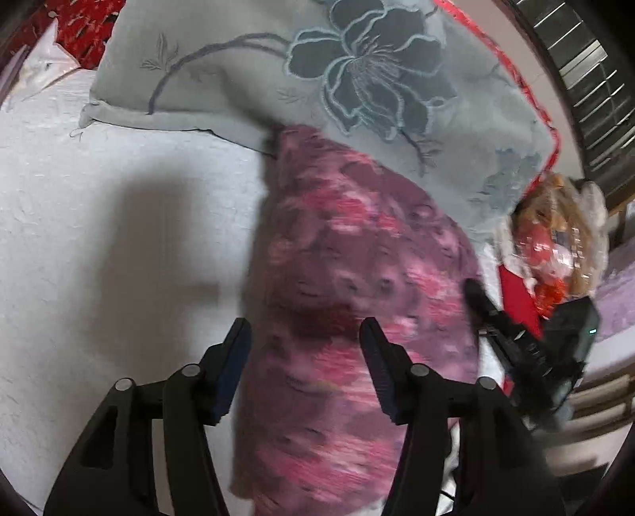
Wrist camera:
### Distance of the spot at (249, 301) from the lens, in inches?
Around 6.8 inches.

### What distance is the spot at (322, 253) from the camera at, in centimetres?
The spot at (322, 253) sits about 14.8 centimetres away.

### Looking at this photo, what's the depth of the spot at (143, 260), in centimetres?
Close to 14.5 centimetres.

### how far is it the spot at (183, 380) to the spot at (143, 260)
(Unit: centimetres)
roughly 11.7 centimetres

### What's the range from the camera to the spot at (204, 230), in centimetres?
Roughly 17.3 centimetres.

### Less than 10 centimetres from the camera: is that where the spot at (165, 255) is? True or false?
false

